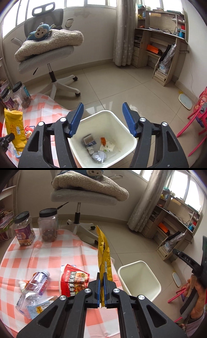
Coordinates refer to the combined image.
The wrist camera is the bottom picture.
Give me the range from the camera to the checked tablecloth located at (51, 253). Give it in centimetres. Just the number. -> 30.8
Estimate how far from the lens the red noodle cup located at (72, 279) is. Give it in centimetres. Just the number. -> 20.2
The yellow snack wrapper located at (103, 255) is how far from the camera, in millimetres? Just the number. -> 119
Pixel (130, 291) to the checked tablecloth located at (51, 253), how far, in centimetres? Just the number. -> 57.9
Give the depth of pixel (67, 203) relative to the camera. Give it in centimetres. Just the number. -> 90.0
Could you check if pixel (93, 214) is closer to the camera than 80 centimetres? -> No
